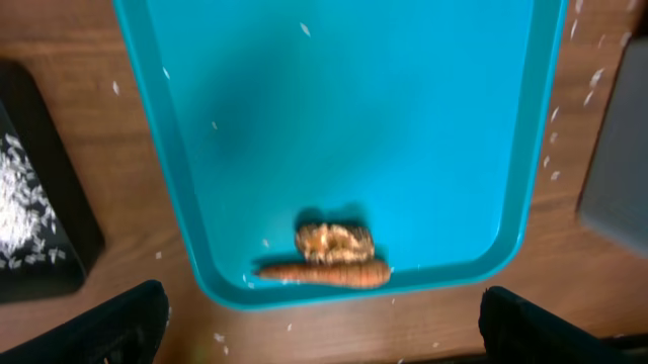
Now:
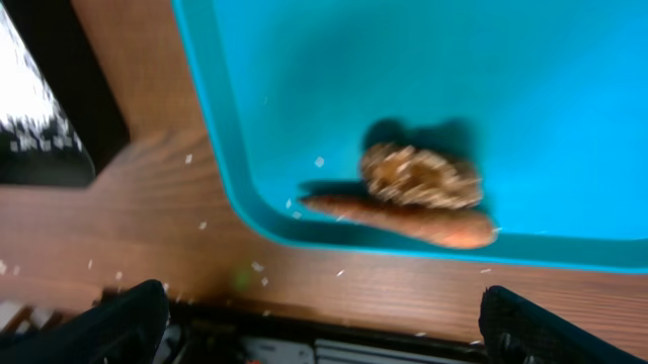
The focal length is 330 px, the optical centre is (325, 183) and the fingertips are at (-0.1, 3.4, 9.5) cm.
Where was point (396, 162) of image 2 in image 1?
[318, 235]
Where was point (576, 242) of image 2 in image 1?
[441, 268]
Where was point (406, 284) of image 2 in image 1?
[341, 325]
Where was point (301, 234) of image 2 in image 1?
[255, 299]
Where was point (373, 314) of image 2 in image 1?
[321, 358]
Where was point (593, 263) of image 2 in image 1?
[453, 280]
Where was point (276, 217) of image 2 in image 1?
[235, 290]
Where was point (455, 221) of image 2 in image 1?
[362, 269]
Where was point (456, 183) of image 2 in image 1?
[357, 242]
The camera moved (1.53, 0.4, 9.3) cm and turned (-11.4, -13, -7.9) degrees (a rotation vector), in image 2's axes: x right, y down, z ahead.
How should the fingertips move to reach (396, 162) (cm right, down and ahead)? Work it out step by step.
In image 1: (318, 235)
Lens distortion: small, but the parallax is too slight for a reliable depth
Estimated depth: about 18.5 cm
Right of the camera = (x - centre x) * depth / focal length = (396 - 325) * 18.5 / 330 = 4.0 cm
Down from the camera = (y - centre y) * depth / focal length = (162 - 183) * 18.5 / 330 = -1.2 cm
Offset = (right, down, depth) - fingertips = (4.0, -1.2, 18.5) - (-0.1, 3.4, 9.5) = (4.1, -4.6, 9.0) cm
Between the fingers? no
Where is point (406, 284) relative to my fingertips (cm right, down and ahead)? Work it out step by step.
In image 1: (341, 325)
Lens distortion: small
Without the rotation = (341, 325) rotated by (11.4, 13, 7.9) degrees = (400, 261)
Disparity in y = 261 - 284 = -23 px
Pixels from centre = 261 - 183 = 78 px
Depth = (focal length * move down - pixels from centre * move ahead) / disparity = (330 * 0.4 - 78 * 9.3) / (-23) = (132 - 725.4) / (-23) = -593.4 / (-23) = 25.8 cm
Right of the camera = (x - centre x) * depth / focal length = (406 - 325) * 25.8 / 330 = 6.3 cm
Down from the camera = (y - centre y) * depth / focal length = (284 - 183) * 25.8 / 330 = 7.9 cm
Offset = (right, down, depth) - fingertips = (6.3, 7.9, 25.8) - (-0.1, 3.4, 9.5) = (6.4, 4.5, 16.3) cm
Between the fingers? no
